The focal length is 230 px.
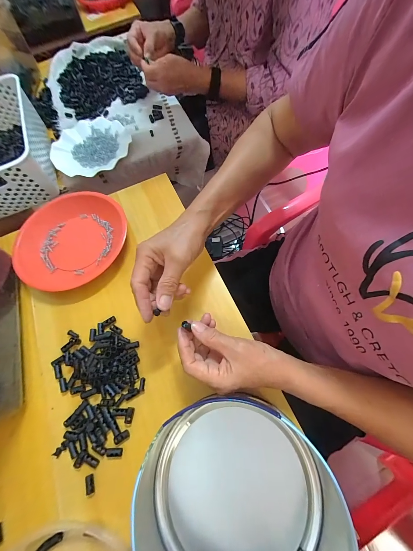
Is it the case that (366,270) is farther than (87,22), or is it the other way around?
(87,22)

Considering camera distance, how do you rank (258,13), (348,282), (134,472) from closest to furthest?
(348,282) < (134,472) < (258,13)

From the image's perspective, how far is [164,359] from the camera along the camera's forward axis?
0.324 m

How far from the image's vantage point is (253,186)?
347mm

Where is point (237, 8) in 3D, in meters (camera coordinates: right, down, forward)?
(0.062, -0.543, 0.461)

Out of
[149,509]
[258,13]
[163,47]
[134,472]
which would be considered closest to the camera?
[149,509]

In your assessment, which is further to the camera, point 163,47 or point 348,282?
point 163,47

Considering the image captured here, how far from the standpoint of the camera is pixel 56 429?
0.978 ft

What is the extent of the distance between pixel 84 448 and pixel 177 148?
602 mm

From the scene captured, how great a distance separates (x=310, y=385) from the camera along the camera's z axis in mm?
258

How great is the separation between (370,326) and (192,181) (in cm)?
60.3

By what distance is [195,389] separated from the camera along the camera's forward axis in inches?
11.53

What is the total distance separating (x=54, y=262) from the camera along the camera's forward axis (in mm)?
400

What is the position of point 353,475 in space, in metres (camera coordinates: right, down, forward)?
(0.409, 0.556, 0.630)

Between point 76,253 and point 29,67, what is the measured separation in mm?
765

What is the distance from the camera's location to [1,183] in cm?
43.1

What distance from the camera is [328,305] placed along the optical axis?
264mm

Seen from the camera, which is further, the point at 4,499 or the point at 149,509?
the point at 4,499

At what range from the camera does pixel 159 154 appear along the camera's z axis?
0.555m

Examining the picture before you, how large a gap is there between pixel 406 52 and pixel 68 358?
1.531 feet

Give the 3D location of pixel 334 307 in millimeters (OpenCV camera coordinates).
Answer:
(142, 35, 252)

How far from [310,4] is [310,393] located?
2.059 ft

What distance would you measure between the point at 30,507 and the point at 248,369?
30.5 cm
